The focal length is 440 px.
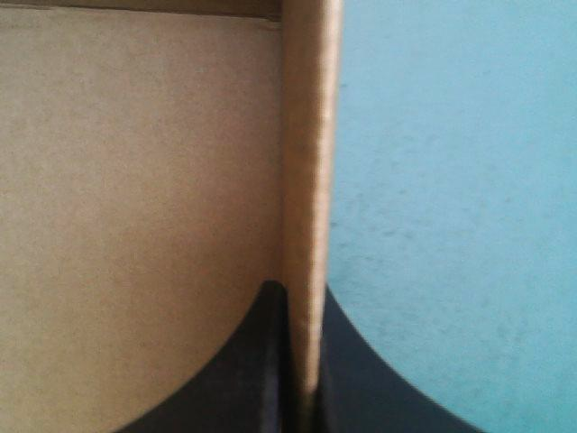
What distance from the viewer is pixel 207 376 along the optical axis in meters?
0.075

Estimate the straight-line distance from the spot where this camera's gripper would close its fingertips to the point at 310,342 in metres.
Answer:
0.035

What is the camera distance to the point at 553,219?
23.7 cm

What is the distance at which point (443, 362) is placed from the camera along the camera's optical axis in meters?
0.228

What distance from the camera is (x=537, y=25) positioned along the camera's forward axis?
238mm

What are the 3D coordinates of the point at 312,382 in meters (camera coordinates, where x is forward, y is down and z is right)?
(0.083, 0.035, 0.005)

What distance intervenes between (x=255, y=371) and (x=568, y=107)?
237 millimetres

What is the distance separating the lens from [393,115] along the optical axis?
0.746 feet

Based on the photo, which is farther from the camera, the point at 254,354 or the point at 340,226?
the point at 340,226

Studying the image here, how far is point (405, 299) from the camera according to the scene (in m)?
0.226

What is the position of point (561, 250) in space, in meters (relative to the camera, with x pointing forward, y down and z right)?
(0.237, 0.029, 0.144)

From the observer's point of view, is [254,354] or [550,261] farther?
[550,261]

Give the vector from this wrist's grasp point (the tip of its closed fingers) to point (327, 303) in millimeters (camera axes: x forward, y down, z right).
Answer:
(-19, -7, 8)

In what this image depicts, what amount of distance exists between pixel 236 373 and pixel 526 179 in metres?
0.212

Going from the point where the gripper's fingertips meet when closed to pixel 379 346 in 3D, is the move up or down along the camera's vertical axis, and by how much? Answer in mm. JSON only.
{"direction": "down", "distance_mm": 43}

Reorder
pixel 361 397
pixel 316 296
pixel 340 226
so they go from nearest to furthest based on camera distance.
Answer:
pixel 361 397
pixel 316 296
pixel 340 226

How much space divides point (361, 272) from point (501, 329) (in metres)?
0.081

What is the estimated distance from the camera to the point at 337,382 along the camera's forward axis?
0.239 feet

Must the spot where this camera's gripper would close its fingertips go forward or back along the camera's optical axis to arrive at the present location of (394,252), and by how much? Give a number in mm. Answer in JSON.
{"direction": "forward", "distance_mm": 104}

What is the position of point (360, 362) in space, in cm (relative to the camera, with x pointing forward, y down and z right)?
(8.0, 3.0, 1.3)

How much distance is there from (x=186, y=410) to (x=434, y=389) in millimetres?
197

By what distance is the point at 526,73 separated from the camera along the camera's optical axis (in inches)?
9.32

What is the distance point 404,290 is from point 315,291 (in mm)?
143

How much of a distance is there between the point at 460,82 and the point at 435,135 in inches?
1.21

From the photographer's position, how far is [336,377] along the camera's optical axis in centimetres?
7.5

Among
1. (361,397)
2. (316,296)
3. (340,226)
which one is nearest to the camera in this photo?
(361,397)
